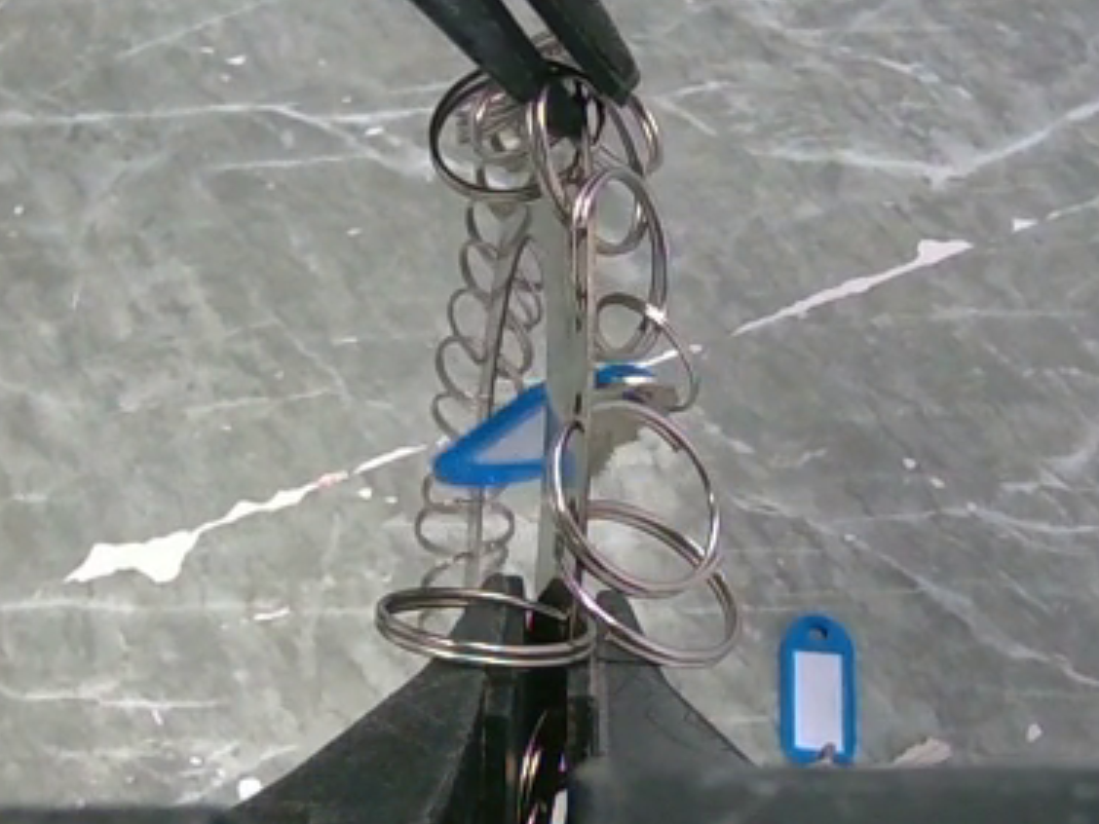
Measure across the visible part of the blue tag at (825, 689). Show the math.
True span ≈ 2.2 cm
Edges: (781, 689), (854, 689)
Span in the image = 854 − 781 = 73 px
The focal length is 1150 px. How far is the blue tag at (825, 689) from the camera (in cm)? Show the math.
Depth = focal length × true span / span in the image = 1150 × 2.2 / 73 = 34.7 cm
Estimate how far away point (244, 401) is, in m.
0.38
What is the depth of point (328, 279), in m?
0.40
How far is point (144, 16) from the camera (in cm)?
46.0
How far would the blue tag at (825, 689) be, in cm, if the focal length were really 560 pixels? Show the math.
Depth = focal length × true span / span in the image = 560 × 2.2 / 73 = 16.9 cm
